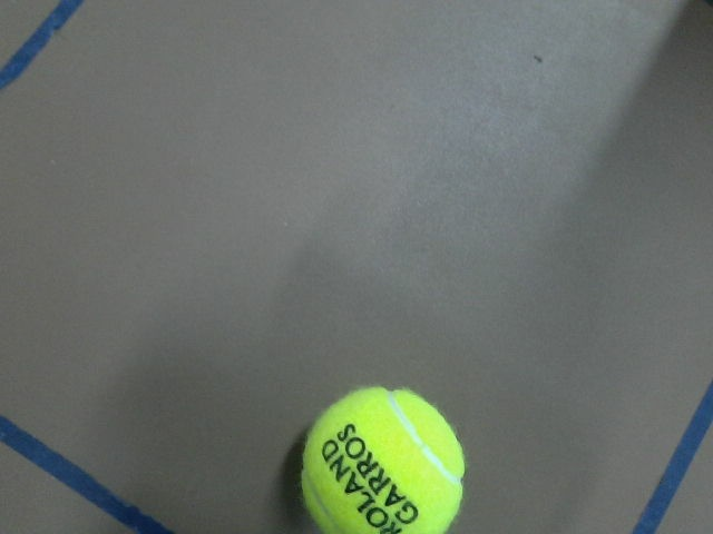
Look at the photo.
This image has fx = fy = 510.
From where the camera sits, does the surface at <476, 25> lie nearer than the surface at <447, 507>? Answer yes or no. No.
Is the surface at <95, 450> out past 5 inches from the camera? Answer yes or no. Yes.
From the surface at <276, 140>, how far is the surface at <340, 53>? I'd say 2.4 inches.
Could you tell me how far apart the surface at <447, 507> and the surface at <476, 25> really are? Around 9.7 inches, point to point.
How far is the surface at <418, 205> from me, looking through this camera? I'd say 10.7 inches.
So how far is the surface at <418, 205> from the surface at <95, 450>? Approximately 7.9 inches.
